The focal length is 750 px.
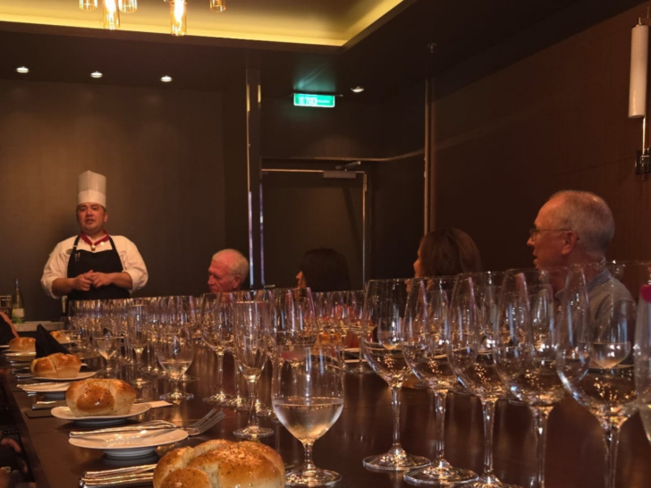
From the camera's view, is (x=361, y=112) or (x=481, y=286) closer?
(x=481, y=286)

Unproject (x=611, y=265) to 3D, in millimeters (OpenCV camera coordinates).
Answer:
(262, 20, 692)

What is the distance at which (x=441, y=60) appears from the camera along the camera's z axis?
5258mm

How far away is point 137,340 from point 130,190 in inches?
167

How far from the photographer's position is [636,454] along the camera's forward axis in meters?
1.07

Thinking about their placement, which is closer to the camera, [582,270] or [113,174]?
[582,270]

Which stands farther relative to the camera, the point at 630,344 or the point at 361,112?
the point at 361,112

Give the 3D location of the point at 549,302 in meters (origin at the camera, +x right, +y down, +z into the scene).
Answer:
(0.23, 0.06, 0.77)

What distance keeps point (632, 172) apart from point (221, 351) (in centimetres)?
266

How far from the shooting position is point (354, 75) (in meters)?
5.65

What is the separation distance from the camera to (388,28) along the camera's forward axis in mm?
4469

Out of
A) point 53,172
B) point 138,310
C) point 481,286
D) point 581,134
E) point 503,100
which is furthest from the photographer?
point 53,172

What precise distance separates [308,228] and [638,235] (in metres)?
3.35

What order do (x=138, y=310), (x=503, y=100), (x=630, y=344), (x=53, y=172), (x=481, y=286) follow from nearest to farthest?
(x=630, y=344) < (x=481, y=286) < (x=138, y=310) < (x=503, y=100) < (x=53, y=172)

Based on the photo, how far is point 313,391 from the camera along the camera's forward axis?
0.97 meters

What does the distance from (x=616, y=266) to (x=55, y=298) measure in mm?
5678

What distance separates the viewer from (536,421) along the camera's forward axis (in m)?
0.81

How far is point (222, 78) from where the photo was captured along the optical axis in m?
5.78

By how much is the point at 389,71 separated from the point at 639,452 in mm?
4747

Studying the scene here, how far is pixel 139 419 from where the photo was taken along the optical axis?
1430mm

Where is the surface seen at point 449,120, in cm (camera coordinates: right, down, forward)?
(92, -92, 559)

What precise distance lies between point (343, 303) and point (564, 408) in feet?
2.33

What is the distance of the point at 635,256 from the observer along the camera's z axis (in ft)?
12.1
